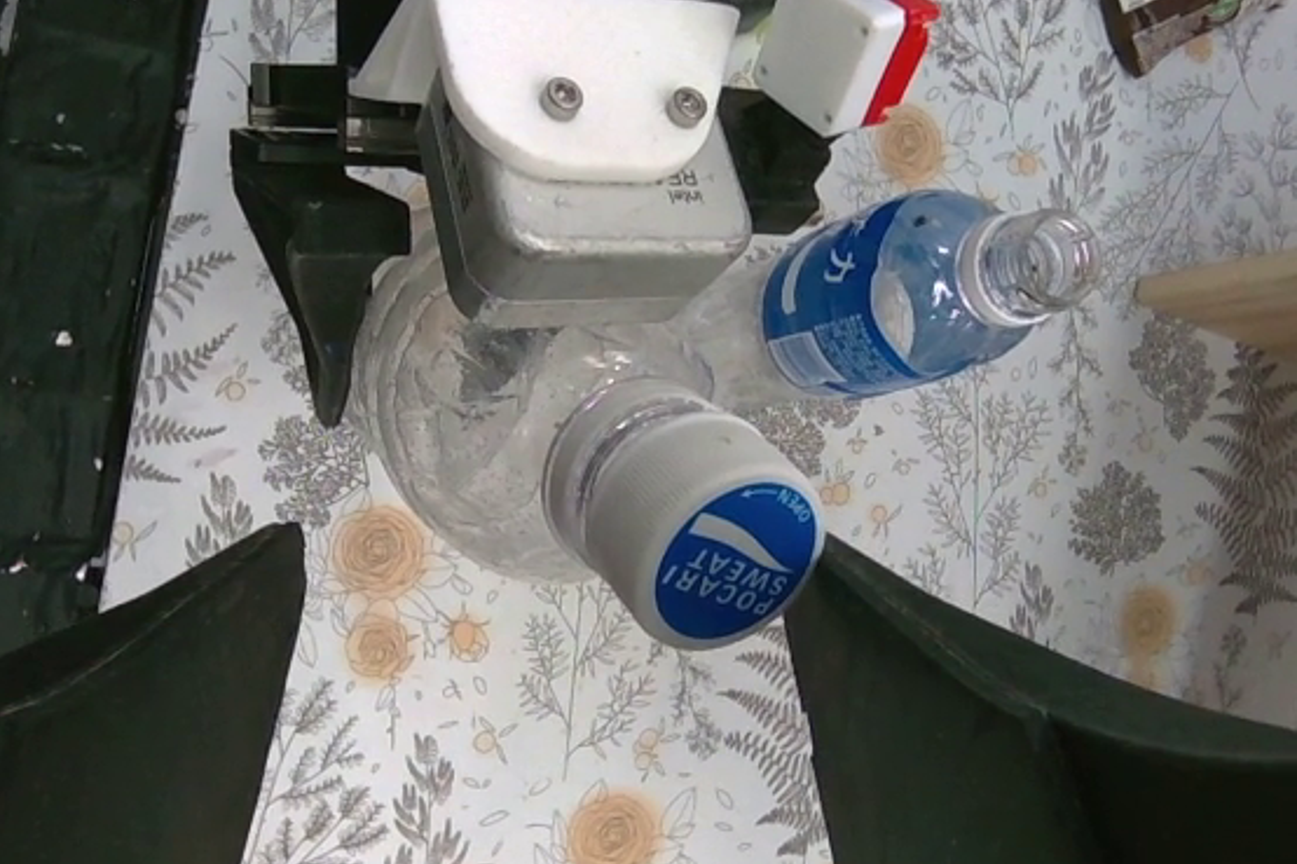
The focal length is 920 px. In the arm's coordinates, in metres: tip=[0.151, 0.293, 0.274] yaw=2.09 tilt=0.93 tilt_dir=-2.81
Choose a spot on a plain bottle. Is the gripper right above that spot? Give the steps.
Plain bottle: pixel (443, 441)
Going straight down, the gripper lands at: (540, 545)
Offset right in the picture ≈ -0.013 m
Offset up in the picture ≈ 0.017 m
Picture right, in the arm's axes = (cos(yaw), sin(yaw)) = (cos(2.09), sin(2.09)) = (-0.496, 0.868)
Picture up, in the arm's axes = (-sin(yaw), cos(yaw)) = (-0.868, -0.496)
Move = offset right × picture right + offset up × picture up = -0.013 × (-0.496, 0.868) + 0.017 × (-0.868, -0.496) = (-0.008, -0.020) m
Target = tip + move = (0.151, 0.293) + (-0.008, -0.020) = (0.143, 0.273) m
Distance to move = √((-0.008)² + (-0.020)²) = 0.022 m
Lined up (within 0.02 m)? 0.022 ≥ 0.02, so no
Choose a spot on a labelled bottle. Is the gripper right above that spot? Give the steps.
Labelled bottle: pixel (876, 300)
Going straight down, the gripper lands at: (540, 545)
Offset right in the picture ≈ 0.125 m
Offset up in the picture ≈ 0.061 m
Picture right, in the arm's axes = (cos(yaw), sin(yaw)) = (cos(2.09), sin(2.09)) = (-0.496, 0.868)
Picture up, in the arm's axes = (-sin(yaw), cos(yaw)) = (-0.868, -0.496)
Move = offset right × picture right + offset up × picture up = 0.125 × (-0.496, 0.868) + 0.061 × (-0.868, -0.496) = (-0.115, 0.078) m
Target = tip + move = (0.151, 0.293) + (-0.115, 0.078) = (0.036, 0.371) m
Distance to move = √((-0.115)² + 0.078²) = 0.139 m
Lined up (within 0.02 m)? 0.139 ≥ 0.02, so no
